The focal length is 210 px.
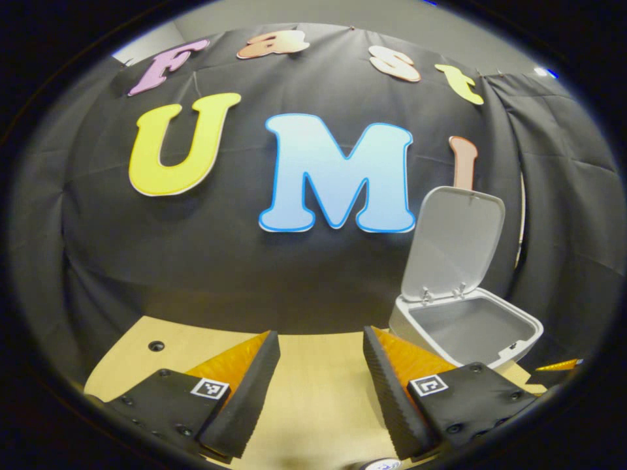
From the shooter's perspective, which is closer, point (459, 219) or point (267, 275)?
point (459, 219)

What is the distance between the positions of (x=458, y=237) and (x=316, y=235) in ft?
1.08

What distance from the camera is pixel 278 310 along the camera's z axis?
0.55 metres

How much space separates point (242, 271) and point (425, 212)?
1.455 feet

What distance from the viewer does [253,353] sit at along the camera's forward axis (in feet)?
0.33

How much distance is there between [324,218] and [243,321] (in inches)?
15.98

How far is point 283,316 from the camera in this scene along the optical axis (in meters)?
0.56

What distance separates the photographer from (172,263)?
1.555 feet

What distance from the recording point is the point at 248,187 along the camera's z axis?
47.2cm

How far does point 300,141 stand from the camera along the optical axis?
463mm

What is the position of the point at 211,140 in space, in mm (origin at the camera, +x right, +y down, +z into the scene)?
(-254, -269, 430)

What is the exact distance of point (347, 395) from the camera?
1.123ft

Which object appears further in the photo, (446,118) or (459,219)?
(446,118)

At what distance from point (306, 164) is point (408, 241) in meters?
0.37

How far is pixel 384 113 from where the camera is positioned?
1.588 feet

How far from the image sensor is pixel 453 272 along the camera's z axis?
0.997 ft

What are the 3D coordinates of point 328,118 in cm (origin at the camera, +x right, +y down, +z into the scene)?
(3.6, -34.5, 46.6)

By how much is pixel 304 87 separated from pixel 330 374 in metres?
0.87

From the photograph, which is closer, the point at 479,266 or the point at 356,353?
the point at 479,266

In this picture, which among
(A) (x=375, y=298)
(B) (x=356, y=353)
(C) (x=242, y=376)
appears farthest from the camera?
(A) (x=375, y=298)

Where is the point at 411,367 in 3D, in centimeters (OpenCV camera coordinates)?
(5.0, 7.7, 7.8)

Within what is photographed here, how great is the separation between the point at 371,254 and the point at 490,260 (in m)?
0.32

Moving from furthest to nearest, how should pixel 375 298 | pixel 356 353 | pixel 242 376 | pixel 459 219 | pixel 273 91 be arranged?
pixel 375 298, pixel 356 353, pixel 273 91, pixel 459 219, pixel 242 376
